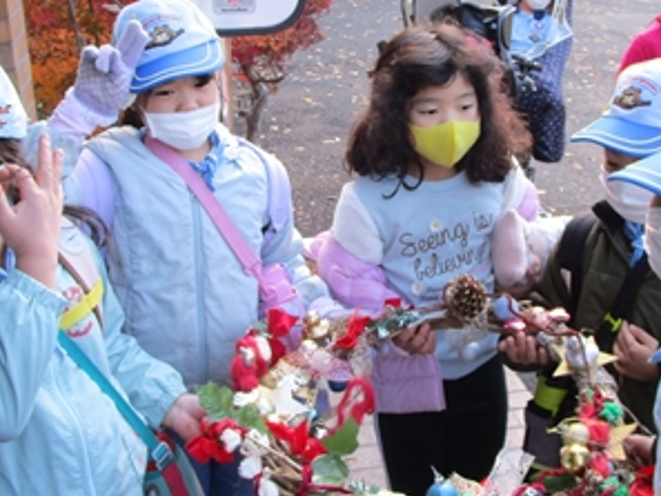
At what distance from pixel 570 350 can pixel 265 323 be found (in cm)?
77

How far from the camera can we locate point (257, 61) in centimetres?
710

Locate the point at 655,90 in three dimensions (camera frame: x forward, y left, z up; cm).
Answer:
(244, -81, 39)

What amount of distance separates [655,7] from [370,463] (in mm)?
13431

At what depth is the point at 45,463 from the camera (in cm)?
201

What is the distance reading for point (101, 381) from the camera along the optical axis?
216 centimetres

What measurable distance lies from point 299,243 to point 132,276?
515mm

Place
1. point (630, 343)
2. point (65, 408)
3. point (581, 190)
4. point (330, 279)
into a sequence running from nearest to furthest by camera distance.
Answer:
1. point (65, 408)
2. point (630, 343)
3. point (330, 279)
4. point (581, 190)

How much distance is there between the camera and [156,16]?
246cm

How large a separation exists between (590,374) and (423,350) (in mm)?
436

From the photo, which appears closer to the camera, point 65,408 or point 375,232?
point 65,408

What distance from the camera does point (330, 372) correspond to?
2.54m

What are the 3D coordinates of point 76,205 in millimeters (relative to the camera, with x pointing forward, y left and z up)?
(2462, 619, 105)

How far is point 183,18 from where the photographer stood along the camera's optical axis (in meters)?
2.49

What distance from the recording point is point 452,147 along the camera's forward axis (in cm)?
266

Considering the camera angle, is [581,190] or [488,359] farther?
[581,190]

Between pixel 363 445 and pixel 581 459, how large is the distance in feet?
7.09

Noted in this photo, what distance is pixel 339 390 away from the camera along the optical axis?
2.77m

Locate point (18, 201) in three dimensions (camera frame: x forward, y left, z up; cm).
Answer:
(193, 60, 9)

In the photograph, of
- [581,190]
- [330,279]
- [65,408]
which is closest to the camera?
[65,408]

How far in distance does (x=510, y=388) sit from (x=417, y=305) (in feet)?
6.82

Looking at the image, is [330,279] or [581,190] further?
[581,190]

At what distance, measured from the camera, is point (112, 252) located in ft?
8.29
